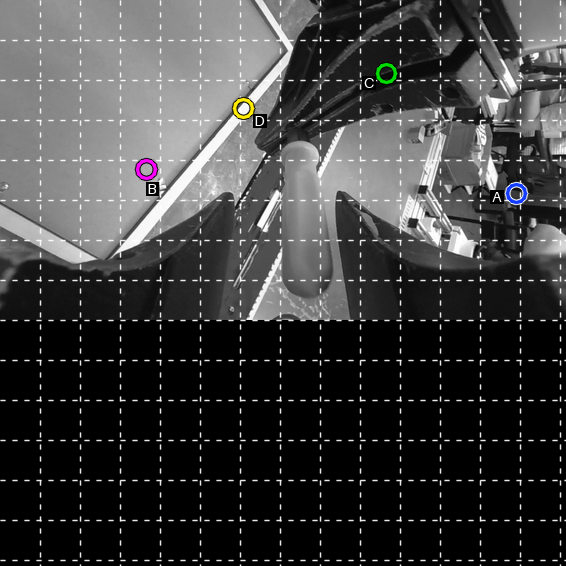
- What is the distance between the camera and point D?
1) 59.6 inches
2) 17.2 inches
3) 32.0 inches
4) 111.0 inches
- 2
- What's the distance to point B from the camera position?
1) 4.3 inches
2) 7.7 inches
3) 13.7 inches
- 3
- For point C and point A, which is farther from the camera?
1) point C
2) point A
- 2
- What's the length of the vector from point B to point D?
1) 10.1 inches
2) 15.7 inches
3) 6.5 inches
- 3
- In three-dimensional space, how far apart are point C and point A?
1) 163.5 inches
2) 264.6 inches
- 1
